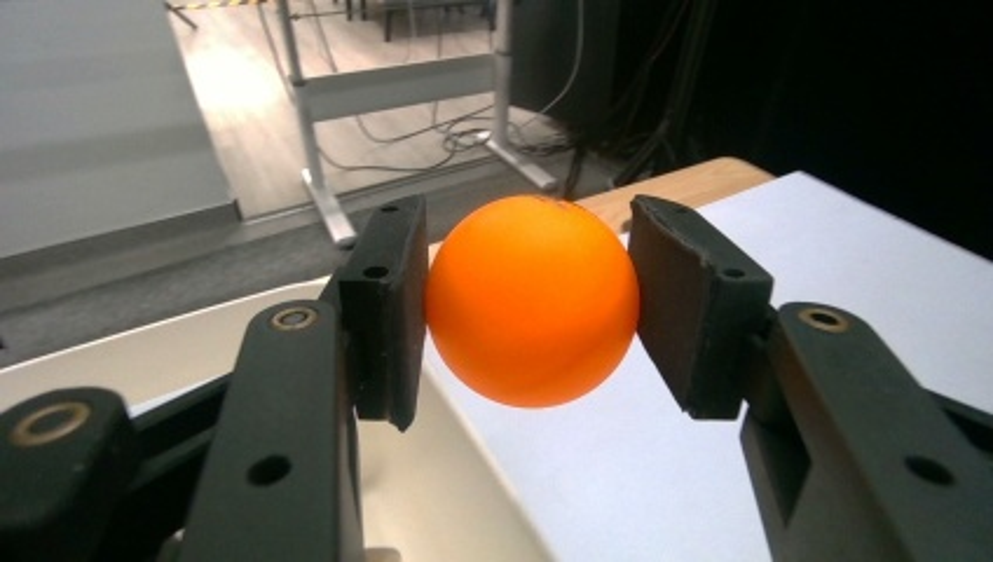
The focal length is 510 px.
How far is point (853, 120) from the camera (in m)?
1.25
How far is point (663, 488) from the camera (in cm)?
31.0
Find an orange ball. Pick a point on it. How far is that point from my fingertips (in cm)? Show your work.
Where the fingertips would meet: at (518, 259), depth ≈ 10.8 cm
Orange ball: at (532, 282), depth ≈ 9.4 cm
Ahead = object depth − fingertip depth = 9.4 − 10.8 = -1.4 cm
Right of the fingertips ≈ 0.2 cm
Down from the fingertips ≈ 0.5 cm
Total distance = √(ahead² + right² + down²) = √((-1.4)² + 0.2² + 0.5²) = 1.5 cm
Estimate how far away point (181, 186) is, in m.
1.57
